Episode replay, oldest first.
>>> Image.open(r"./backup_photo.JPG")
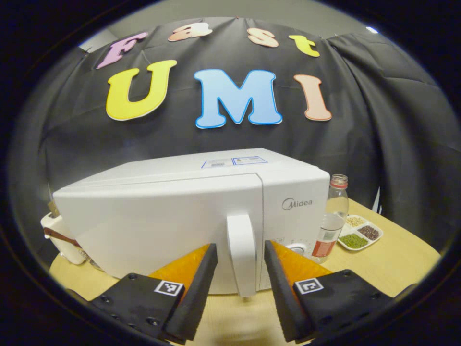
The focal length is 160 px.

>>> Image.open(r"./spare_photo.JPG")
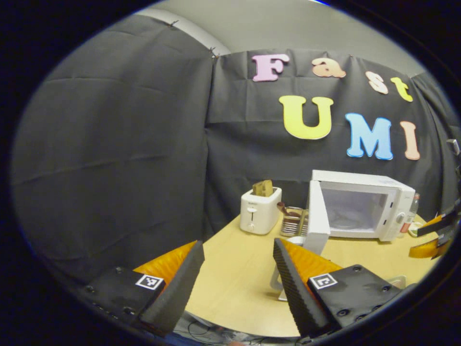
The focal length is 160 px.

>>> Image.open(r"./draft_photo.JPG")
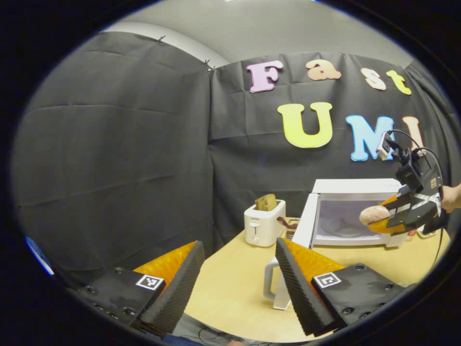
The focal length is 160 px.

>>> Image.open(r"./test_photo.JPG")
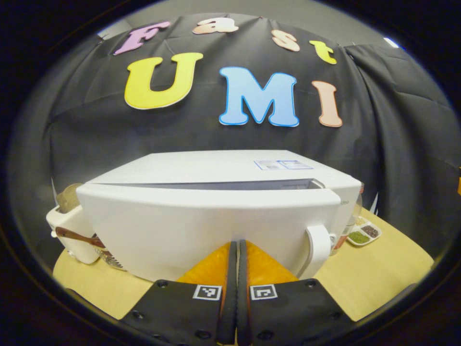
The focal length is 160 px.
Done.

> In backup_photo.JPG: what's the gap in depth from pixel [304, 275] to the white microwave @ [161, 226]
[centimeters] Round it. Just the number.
7
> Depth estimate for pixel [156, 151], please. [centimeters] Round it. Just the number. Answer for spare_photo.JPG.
69
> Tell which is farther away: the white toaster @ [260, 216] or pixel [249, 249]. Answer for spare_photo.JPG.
white toaster @ [260, 216]
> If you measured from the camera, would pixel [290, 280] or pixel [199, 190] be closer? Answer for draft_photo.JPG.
pixel [290, 280]
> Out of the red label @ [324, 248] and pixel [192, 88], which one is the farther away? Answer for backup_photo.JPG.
pixel [192, 88]
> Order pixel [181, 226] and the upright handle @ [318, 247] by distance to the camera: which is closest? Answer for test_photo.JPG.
upright handle @ [318, 247]
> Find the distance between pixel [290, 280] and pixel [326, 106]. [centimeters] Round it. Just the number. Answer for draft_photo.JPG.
104
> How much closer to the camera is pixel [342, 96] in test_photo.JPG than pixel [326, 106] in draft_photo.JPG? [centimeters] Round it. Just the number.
12
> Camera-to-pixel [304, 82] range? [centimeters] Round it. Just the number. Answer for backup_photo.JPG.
60
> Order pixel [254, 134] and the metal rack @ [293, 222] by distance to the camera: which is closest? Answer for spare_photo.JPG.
metal rack @ [293, 222]
